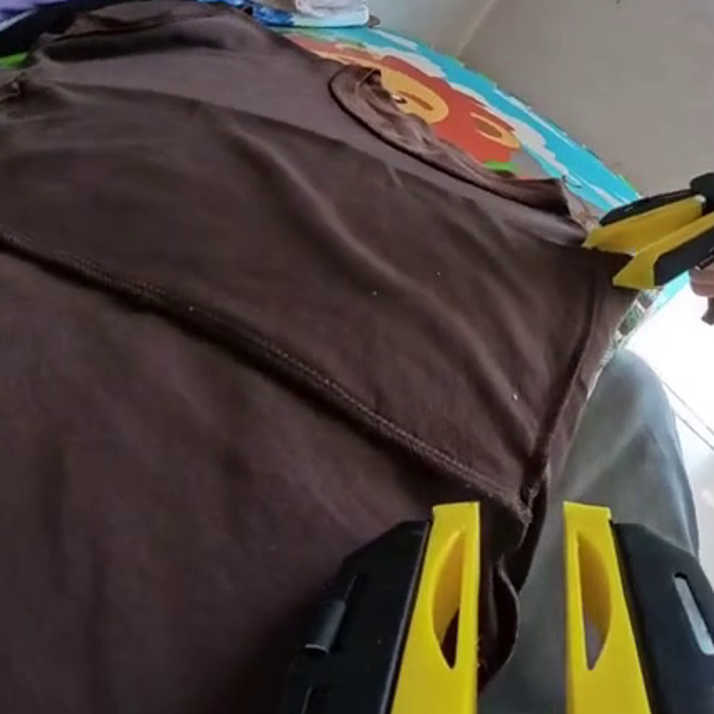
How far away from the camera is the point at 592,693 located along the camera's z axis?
2.09 inches

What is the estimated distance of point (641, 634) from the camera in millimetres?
60

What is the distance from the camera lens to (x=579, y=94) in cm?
154.5

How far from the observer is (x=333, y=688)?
6.7cm

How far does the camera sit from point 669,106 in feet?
4.58

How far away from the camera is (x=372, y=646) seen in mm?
74

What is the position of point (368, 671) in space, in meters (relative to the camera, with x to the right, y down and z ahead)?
(-0.001, 0.052, 0.069)

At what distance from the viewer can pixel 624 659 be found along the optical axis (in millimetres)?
57

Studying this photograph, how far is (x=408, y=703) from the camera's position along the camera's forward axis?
0.203 feet

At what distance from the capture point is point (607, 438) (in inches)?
17.42
